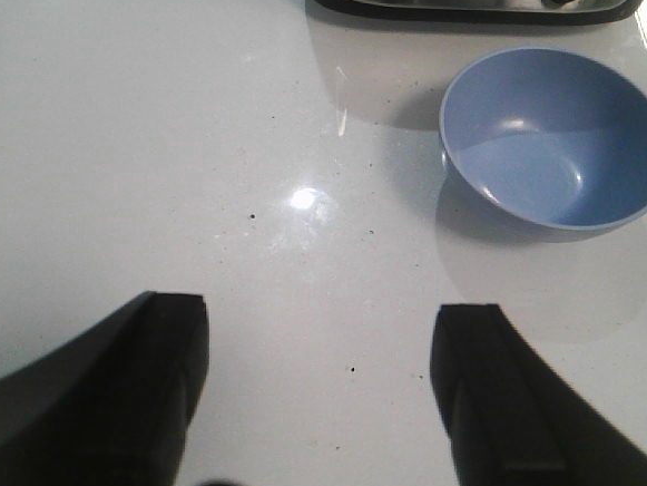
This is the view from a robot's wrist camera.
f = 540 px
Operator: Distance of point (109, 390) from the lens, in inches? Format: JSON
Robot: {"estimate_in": 3.4}
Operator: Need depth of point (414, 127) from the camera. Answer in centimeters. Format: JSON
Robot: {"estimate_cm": 39.3}
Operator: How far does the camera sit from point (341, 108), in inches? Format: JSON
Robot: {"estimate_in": 15.8}
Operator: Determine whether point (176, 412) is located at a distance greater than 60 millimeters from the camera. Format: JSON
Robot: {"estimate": true}
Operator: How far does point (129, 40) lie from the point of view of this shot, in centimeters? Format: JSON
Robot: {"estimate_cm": 43.5}
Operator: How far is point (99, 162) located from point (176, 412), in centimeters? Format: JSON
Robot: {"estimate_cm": 32.9}
